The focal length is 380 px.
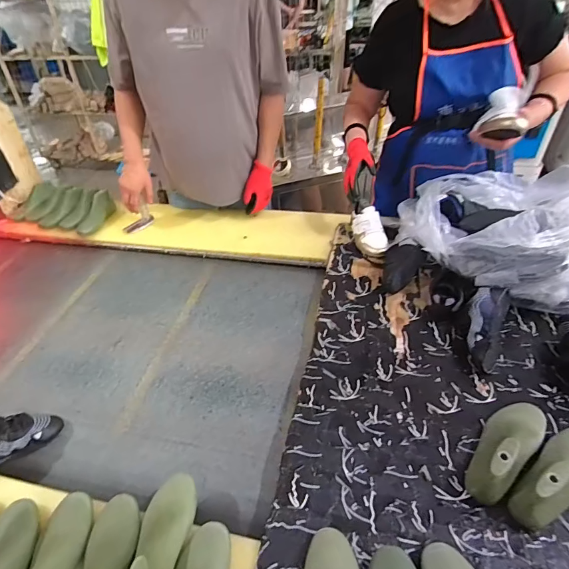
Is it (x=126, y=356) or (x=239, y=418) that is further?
(x=126, y=356)

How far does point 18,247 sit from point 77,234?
0.652ft

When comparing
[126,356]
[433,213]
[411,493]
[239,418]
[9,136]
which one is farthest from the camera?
[9,136]

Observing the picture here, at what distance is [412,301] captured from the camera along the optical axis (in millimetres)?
955

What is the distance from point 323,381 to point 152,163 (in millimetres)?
1033

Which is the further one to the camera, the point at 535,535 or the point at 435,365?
the point at 435,365

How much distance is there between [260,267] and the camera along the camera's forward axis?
3.772 feet

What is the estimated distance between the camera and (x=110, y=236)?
49.52 inches

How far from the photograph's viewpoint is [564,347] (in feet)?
2.644

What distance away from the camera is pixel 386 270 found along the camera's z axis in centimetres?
98.0

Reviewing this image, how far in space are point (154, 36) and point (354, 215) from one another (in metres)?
0.738

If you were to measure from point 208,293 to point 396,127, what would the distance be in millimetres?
778

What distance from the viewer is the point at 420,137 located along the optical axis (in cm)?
114.6

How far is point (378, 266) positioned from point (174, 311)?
22.49 inches

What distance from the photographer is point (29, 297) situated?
1.080 m

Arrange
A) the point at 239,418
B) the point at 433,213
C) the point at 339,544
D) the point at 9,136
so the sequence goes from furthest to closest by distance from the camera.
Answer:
the point at 9,136 → the point at 433,213 → the point at 239,418 → the point at 339,544

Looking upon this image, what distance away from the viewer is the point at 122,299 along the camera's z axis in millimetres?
1051

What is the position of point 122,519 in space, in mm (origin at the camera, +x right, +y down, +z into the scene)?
(-250, 361, 553)

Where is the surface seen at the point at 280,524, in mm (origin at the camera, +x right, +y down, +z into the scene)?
(-7, 368, 567)

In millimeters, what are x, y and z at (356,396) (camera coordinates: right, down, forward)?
(139, 223, 750)

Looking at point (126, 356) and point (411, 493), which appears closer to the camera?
point (411, 493)

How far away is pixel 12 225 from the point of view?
1285 mm

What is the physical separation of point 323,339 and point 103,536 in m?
0.547
